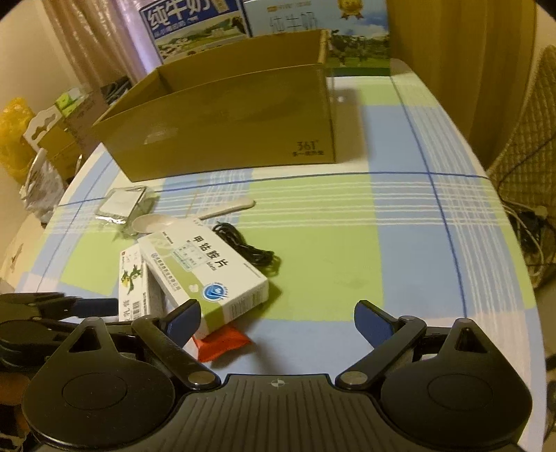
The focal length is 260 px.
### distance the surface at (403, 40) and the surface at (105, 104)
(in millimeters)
1442 mm

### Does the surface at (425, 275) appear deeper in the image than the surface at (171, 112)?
no

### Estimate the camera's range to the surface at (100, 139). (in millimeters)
303 mm

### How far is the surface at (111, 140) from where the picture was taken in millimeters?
305 mm

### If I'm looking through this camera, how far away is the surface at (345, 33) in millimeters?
367 mm

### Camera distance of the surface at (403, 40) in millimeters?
440 mm

